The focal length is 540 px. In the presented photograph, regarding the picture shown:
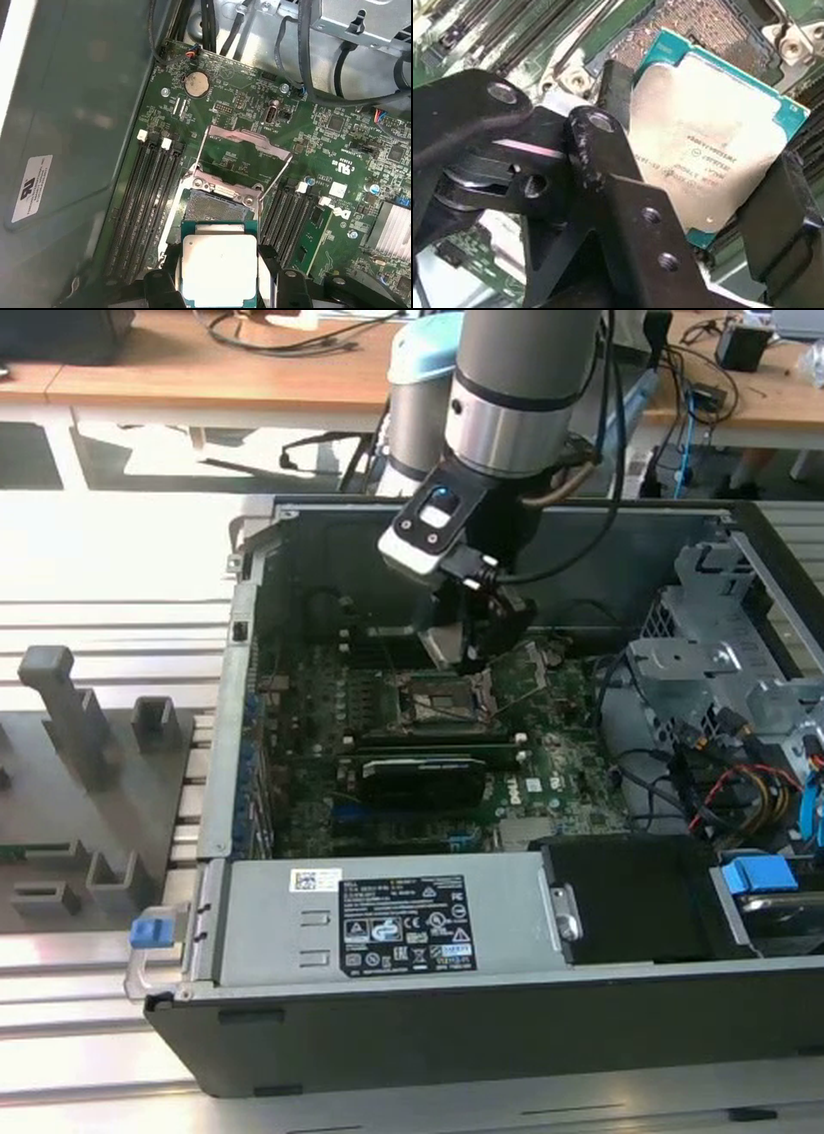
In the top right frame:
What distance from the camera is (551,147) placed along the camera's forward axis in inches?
4.27

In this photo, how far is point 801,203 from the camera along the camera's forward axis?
127mm

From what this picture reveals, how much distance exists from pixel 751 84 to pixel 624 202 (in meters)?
0.063

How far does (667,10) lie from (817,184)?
0.106 metres

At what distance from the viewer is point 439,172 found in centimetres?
9.1

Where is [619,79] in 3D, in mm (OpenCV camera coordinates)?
(1, -19, 136)

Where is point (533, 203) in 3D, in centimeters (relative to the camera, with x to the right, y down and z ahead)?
(-1.7, 1.0, 10.8)

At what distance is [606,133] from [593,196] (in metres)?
0.022

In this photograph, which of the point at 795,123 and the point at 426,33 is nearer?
the point at 795,123

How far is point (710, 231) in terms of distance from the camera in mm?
153

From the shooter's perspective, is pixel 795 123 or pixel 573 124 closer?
pixel 573 124

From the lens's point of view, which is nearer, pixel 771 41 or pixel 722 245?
pixel 771 41

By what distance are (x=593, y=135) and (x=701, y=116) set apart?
0.040 m

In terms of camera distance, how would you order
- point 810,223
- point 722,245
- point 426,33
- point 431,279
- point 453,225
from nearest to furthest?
point 453,225 < point 810,223 < point 426,33 < point 722,245 < point 431,279

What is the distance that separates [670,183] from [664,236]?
6.3cm

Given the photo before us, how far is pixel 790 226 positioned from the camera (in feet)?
0.412

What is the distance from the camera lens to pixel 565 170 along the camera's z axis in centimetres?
10.8

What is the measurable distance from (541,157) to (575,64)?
4.42 inches

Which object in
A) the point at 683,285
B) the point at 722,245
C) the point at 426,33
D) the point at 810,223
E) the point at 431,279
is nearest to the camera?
the point at 683,285

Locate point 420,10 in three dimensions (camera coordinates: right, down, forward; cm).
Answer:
(-6.5, -4.8, 18.4)

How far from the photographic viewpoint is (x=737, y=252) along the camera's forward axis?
256 mm

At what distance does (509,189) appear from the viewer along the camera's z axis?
0.105 m

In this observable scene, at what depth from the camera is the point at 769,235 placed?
0.433ft
